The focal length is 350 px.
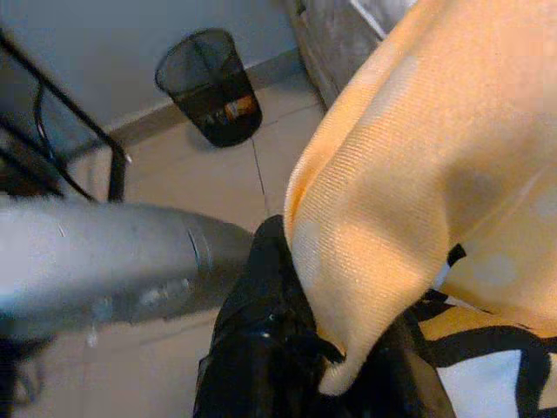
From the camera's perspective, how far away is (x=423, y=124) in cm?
5.6

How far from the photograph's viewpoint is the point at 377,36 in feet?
1.41

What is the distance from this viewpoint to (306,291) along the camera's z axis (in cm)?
6.3

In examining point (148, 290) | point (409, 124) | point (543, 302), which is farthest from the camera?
point (148, 290)

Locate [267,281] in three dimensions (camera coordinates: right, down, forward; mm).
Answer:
(-2, 13, 63)

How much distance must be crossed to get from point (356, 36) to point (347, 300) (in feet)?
1.82

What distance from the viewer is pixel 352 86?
0.228 ft

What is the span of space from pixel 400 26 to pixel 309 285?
55mm

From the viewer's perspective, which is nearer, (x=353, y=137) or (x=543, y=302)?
(x=353, y=137)

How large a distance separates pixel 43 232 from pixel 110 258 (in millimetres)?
41

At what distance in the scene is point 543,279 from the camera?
0.290 feet

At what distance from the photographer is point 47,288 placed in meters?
0.21

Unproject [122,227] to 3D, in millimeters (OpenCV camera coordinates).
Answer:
(-110, 15, 252)

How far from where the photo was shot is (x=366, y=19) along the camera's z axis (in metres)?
0.45

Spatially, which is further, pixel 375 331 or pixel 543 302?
pixel 543 302

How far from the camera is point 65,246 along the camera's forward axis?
0.714 ft
